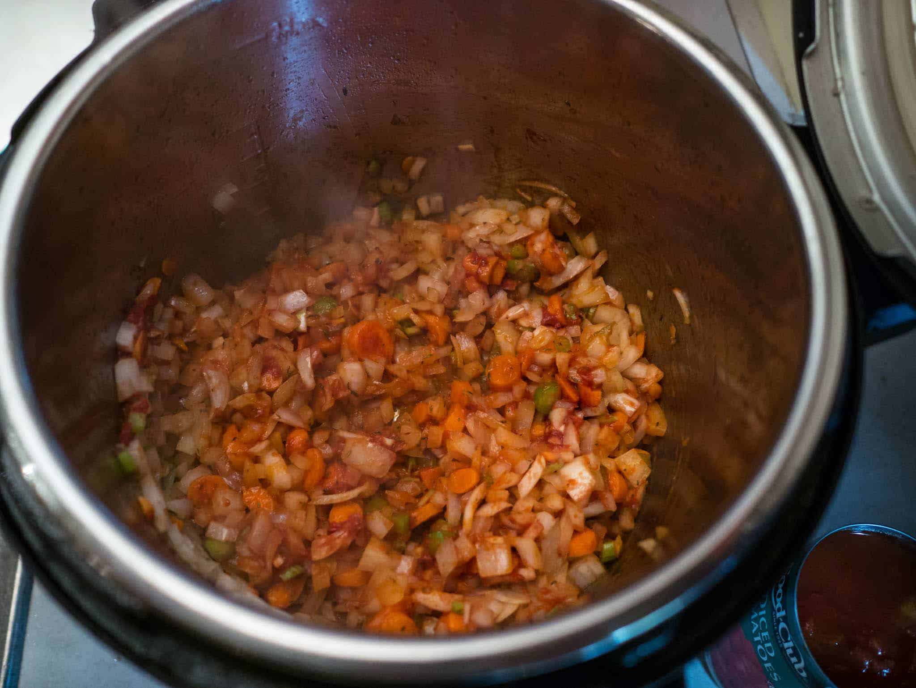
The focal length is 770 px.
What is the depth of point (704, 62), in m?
0.232
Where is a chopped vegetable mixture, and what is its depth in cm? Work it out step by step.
Pixel: (397, 419)
Edges: (123, 438), (659, 397)
Apparent size = sqrt((659 - 123)^2 + (438 - 397)^2) = 538 px
Physical size: about 20.0 cm
Distance from the camera = focal length * physical size / apparent size = 770 * 20.0 / 538 = 28.6 cm
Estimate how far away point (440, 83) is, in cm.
30.3
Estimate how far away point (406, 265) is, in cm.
32.7
